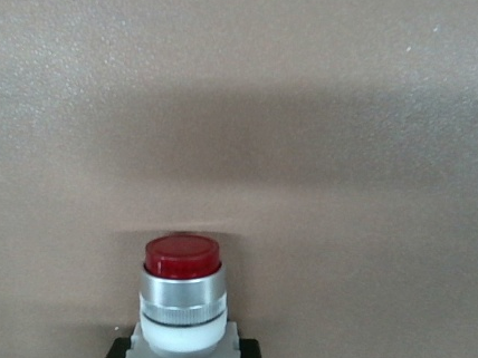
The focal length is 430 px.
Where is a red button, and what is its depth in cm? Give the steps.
Location: (175, 255)
Edges: (145, 257), (219, 257)
Span in pixels = 219 - 145 = 74 px
Physical span ~ 2.2 cm
Depth = focal length * physical span / span in pixels = 430 * 2.2 / 74 = 12.8 cm
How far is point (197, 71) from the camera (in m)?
0.138
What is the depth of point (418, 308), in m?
0.161
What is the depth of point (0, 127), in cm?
14.1
